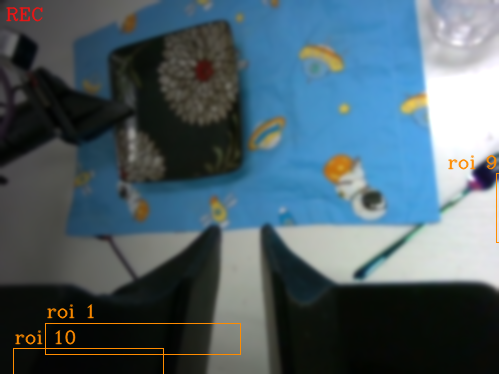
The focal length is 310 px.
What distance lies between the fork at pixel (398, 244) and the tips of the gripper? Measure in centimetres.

24.5 cm

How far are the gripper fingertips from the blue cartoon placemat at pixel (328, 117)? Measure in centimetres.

25.3 cm

